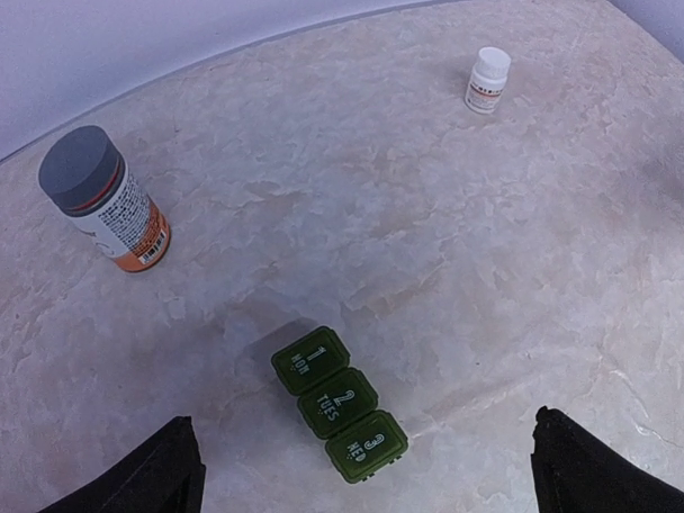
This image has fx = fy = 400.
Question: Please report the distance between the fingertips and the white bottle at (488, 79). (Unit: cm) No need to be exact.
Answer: 31 centimeters.

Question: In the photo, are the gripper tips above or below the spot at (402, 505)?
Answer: Above.

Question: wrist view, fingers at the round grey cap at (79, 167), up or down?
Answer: Up.

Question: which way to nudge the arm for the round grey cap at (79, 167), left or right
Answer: Left.

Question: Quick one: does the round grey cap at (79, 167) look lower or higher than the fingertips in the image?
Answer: Higher.

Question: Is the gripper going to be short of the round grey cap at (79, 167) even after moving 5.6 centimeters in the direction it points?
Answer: Yes.

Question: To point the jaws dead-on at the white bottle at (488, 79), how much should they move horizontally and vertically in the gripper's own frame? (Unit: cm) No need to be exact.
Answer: Right by 11 centimeters / up by 8 centimeters.

